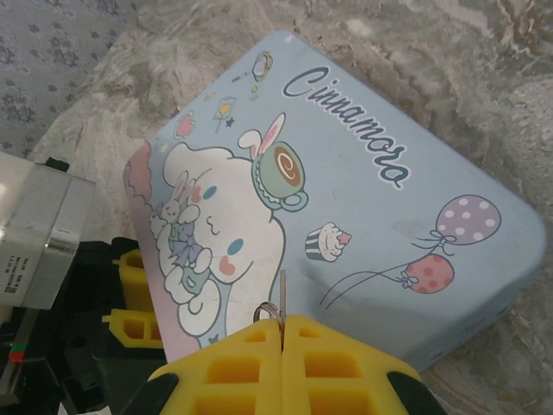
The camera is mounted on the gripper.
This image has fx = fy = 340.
What distance is there between the key at pixel (282,290) and the surface at (61,164)?
(A) 50 mm
(B) 107 mm
(B)
dist the surface at (135,83) to the surface at (472,184)?
(A) 435 mm
(B) 205 mm
(C) 925 mm
(D) 1966 mm
(A)
How far from the camera would you say the key at pixel (282,290) is?
(A) 244 mm
(B) 112 mm
(C) 52 mm
(B)
Looking from the camera, how much further away is the surface at (135,83) than the surface at (244,385)?
(A) 1383 mm
(B) 372 mm
(C) 717 mm
(B)
am i right that the surface at (177,326) is further from camera than the surface at (439,24)
(A) No
(B) Yes
(A)
Compute the depth of the surface at (221,191) in camera coordinates.
(A) 72 mm
(B) 230 mm
(C) 156 mm
(D) 106 mm
(C)
distance from camera to the surface at (61,164)?
(A) 141 mm
(B) 289 mm
(C) 68 mm
(D) 594 mm
(A)
The surface at (177,326) to the surface at (439,24), how far?
(A) 129 mm
(B) 254 mm
(B)
